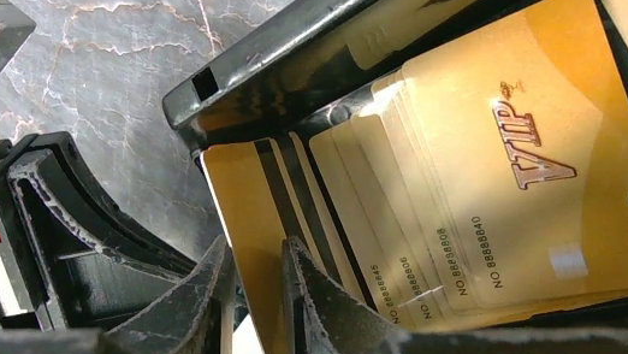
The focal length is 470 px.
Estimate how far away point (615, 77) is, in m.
0.121
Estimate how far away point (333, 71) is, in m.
0.131
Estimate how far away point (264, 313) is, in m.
0.138
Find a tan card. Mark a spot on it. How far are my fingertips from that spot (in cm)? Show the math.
Where the fingertips would meet: pixel (257, 245), depth ~ 14.9 cm
Tan card: pixel (528, 128), depth ~ 13.2 cm
Ahead = object depth - fingertip depth = 13.2 - 14.9 = -1.7 cm
Right of the fingertips ~ 7.7 cm
Down from the fingertips ~ -3.5 cm
Distance = sqrt(ahead**2 + right**2 + down**2) = sqrt((-1.7)**2 + 7.7**2 + (-3.5)**2) = 8.6 cm
